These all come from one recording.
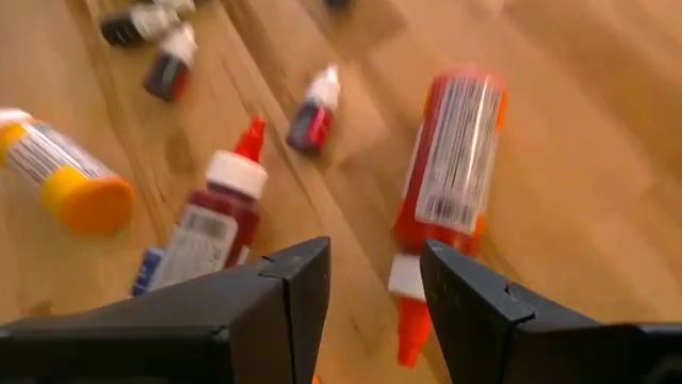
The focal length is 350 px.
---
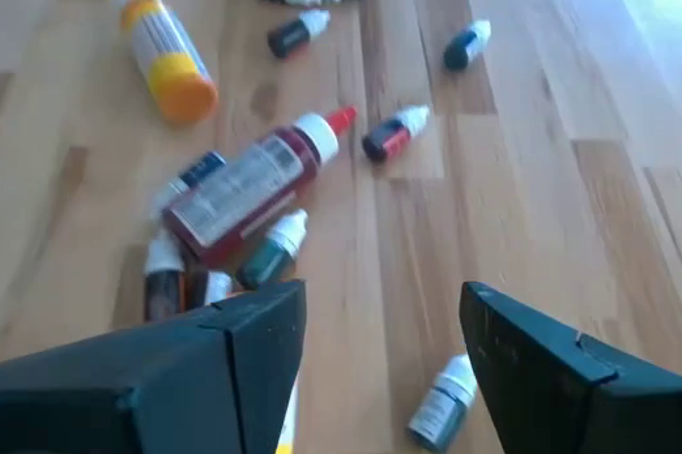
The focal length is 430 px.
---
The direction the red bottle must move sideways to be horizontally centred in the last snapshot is right.
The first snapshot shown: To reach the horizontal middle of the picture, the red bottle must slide right.
